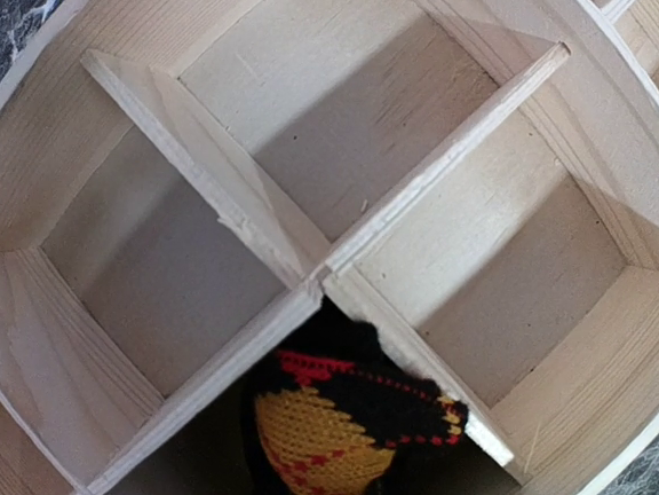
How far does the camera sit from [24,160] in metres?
0.077

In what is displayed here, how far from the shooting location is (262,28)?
106 millimetres

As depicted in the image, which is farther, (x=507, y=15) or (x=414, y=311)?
(x=414, y=311)

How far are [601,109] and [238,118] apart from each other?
9.7 centimetres

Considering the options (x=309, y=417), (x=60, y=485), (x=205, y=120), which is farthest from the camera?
(x=60, y=485)

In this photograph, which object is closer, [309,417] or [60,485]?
[309,417]

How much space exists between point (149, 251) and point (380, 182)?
73 millimetres

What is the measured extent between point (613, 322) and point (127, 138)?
0.162 m

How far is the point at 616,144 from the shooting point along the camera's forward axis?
3.07 inches

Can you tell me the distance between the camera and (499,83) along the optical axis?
0.104 metres

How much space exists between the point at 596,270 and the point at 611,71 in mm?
72

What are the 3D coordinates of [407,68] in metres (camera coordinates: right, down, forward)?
(0.023, -0.053, 0.106)

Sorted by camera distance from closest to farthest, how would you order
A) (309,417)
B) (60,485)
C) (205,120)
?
(309,417), (205,120), (60,485)

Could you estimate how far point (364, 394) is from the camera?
2.64 inches

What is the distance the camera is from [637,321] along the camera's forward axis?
0.089 m

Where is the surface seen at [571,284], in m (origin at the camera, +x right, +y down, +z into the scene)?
(0.079, 0.012, 0.111)

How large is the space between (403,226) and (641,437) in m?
0.085

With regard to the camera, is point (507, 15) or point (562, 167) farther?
point (562, 167)

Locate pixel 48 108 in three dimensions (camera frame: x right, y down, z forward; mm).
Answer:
(-66, -33, 72)

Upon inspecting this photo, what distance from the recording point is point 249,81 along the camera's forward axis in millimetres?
108

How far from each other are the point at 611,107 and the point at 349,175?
72 mm

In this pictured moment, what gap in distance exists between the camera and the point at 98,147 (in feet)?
0.338

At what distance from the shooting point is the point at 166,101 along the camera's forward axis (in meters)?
0.085
